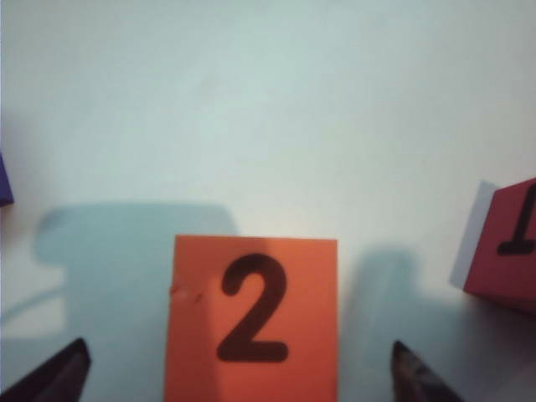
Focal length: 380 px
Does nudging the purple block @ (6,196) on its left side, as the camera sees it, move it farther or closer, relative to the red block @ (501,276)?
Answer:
Closer
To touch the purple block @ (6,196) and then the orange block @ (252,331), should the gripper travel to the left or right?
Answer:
Right
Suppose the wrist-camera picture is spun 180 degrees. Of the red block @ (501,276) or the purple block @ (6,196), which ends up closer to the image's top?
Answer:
The red block
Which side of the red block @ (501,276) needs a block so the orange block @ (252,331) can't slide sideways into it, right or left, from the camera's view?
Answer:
Left
